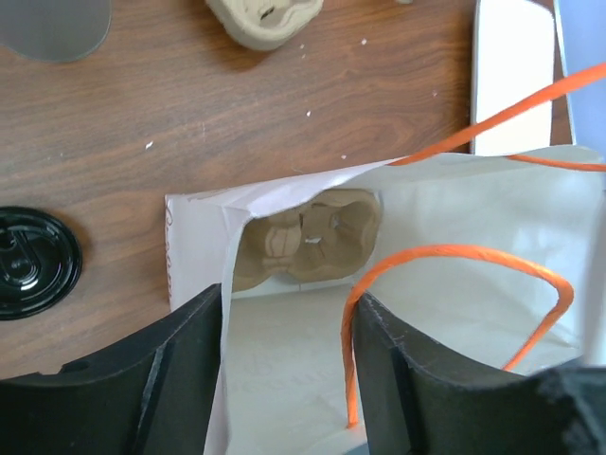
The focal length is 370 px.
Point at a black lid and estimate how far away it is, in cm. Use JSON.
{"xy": [41, 253], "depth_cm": 30.6}
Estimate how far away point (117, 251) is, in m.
0.348
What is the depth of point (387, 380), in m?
0.085
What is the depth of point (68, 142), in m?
0.325
